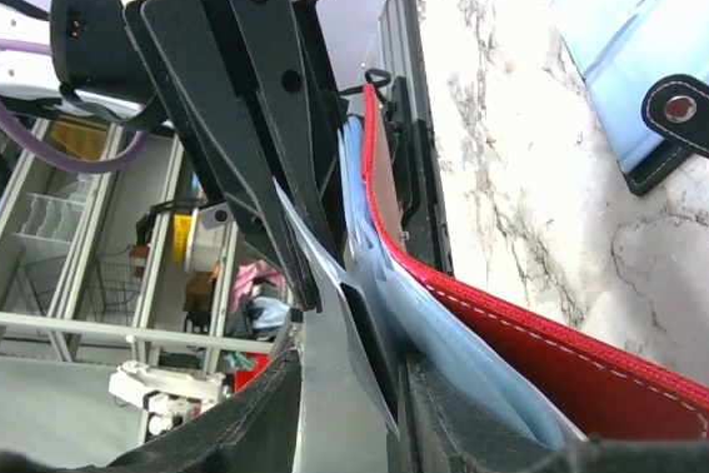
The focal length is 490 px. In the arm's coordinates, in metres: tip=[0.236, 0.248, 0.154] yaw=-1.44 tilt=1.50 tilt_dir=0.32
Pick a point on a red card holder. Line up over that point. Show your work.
Red card holder: pixel (614, 394)
Going straight down, the gripper lands at: (687, 401)
Error right in the image: about 0.053 m (measured in the arm's xy plane; from this camera angle, the point appears left of the landing spot)
Error up in the image: about -0.022 m
Image right, in the arm's axes = (cos(yaw), sin(yaw)) = (cos(-1.44), sin(-1.44)) = (0.130, -0.991)
Image up, in the arm's axes = (-sin(yaw), cos(yaw)) = (0.991, 0.130)
Move = error right * image right + error up * image up = 0.053 * (0.130, -0.991) + (-0.022) * (0.991, 0.130) = (-0.015, -0.055) m
Goal = tip + move = (0.236, 0.248) + (-0.015, -0.055) = (0.221, 0.193) m
Distance to move = sqrt((-0.015)^2 + (-0.055)^2) = 0.057 m
Already lined up (within 0.02 m)? 0.057 >= 0.02, so no
